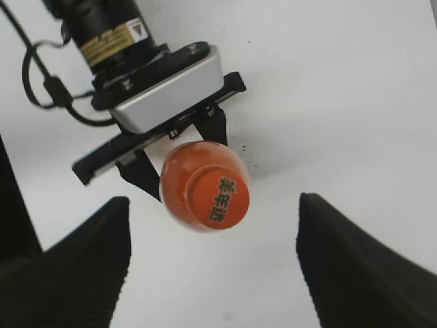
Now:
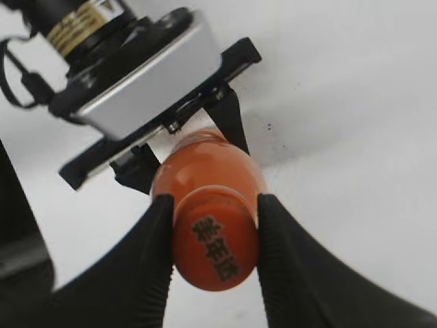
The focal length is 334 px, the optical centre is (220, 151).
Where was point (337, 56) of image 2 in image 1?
[303, 96]
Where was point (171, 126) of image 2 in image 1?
[172, 132]
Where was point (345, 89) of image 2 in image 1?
[308, 123]
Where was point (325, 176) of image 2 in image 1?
[287, 195]
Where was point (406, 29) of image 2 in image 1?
[358, 80]
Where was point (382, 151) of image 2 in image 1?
[334, 178]
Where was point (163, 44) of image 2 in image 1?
[186, 64]
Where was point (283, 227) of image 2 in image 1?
on the gripper
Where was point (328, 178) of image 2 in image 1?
[289, 197]
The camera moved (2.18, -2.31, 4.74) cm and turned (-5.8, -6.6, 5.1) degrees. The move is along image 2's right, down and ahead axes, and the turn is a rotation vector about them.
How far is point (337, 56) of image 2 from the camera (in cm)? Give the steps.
Same point in image 1: (303, 96)
Lens distortion: small
Corrected for the turn = (303, 96) rotated by (5.8, 6.6, -5.1) degrees = (341, 48)
Shift in y = 48 - 56 = -8 px, too small to triangulate
Estimated depth ≈ 34.6 cm
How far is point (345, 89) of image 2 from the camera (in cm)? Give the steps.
Same point in image 1: (308, 123)
Lens distortion: small
Corrected for the turn = (308, 123) rotated by (5.8, 6.6, -5.1) degrees = (348, 77)
Shift in y = 77 - 89 = -12 px
Pixels from centre = 77 - 151 = -74 px
Depth = (focal length * move down - pixels from centre * move ahead) / shift = (334 * (-2.31) - (-74) * 4.74) / (-12) = (-771.54 - (-350.76)) / (-12) = -420.78 / (-12) = 35.1 cm
